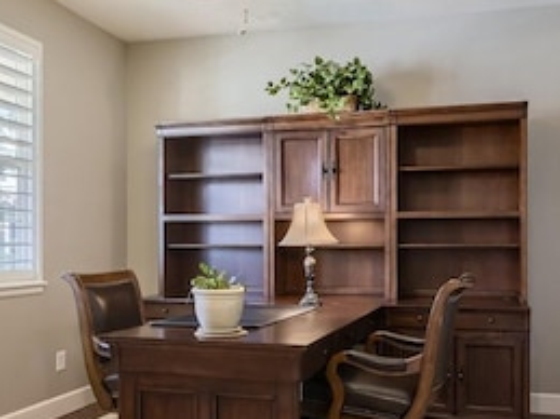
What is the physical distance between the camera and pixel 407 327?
12.3 ft

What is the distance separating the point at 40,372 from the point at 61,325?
335 mm

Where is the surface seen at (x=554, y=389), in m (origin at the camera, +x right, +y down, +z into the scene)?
(1.82, 1.20, 3.93)

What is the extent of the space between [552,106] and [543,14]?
0.62 meters

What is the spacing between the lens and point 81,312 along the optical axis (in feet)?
9.49

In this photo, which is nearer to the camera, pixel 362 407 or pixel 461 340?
pixel 362 407

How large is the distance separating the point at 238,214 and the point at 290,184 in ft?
1.39

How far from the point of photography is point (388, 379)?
103 inches

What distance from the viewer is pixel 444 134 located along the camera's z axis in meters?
4.15

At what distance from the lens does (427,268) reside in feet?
13.7

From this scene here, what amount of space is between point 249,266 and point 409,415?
2.32 metres

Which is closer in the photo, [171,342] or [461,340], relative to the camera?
[171,342]

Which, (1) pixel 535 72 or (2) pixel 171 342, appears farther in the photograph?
(1) pixel 535 72

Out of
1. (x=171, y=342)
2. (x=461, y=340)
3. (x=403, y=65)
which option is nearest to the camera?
(x=171, y=342)

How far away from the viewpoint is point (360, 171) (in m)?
4.07

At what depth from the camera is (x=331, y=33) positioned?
14.9 feet

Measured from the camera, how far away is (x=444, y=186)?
414cm

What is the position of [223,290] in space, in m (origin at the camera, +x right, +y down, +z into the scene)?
(-0.21, 0.31, 2.37)

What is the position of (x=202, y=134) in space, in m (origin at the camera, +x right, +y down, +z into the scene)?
(-0.53, -0.51, 4.51)

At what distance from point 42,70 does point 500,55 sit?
297 centimetres

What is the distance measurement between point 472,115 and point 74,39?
2.72m

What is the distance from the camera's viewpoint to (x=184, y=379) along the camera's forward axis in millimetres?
2288

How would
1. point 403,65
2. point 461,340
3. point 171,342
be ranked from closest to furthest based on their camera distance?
point 171,342 < point 461,340 < point 403,65
